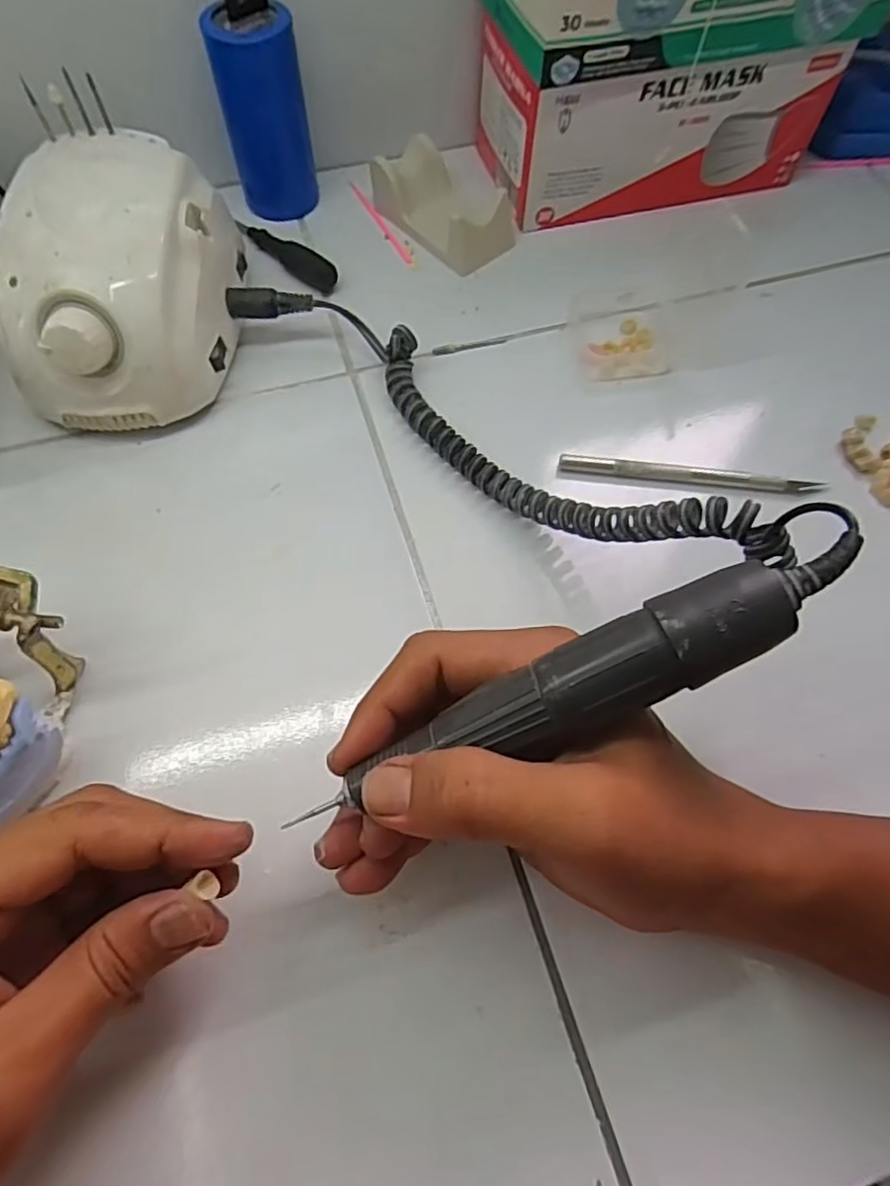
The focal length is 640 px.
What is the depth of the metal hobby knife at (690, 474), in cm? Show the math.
Edges: (556, 462), (822, 490)
Physical span across the line of sight ≈ 13.8 cm
Span in the image = √((822 − 556)² + (490 − 462)²) = 267 px
Distance from the camera = focal length × physical span / span in the image = 640 × 13.8 / 267 = 33.1 cm
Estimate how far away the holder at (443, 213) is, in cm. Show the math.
Edges: (378, 157), (503, 254)
Physical span across the line of sight ≈ 10.4 cm
Span in the image = √((503 − 378)² + (254 − 157)²) = 158 px
Distance from the camera = focal length × physical span / span in the image = 640 × 10.4 / 158 = 42.1 cm
